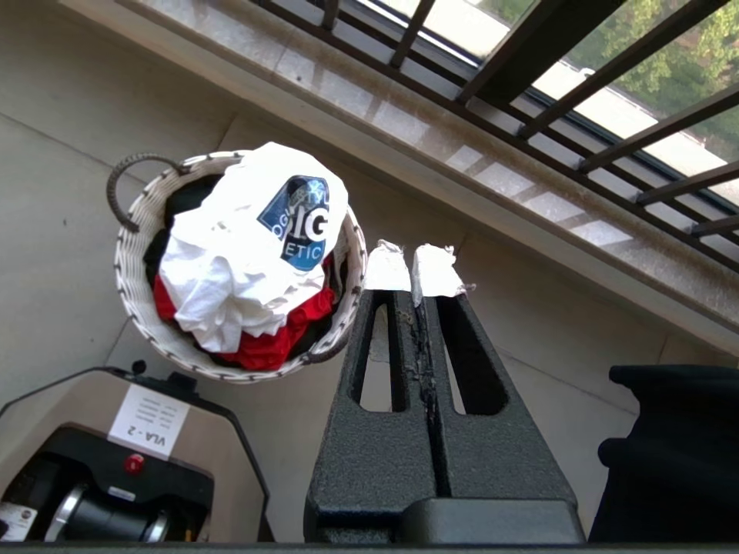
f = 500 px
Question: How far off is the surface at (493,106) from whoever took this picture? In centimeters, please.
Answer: It's roughly 90.6cm from the lens.

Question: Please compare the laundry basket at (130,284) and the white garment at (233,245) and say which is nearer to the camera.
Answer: The white garment is nearer the lens.

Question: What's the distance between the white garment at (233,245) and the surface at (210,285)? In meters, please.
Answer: About 0.063m, straight-line.

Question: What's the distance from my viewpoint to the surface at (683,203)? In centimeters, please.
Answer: Estimated at 94.2cm.

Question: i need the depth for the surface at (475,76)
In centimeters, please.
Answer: The depth is 79.8cm.

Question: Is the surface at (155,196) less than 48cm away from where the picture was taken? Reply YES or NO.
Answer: NO

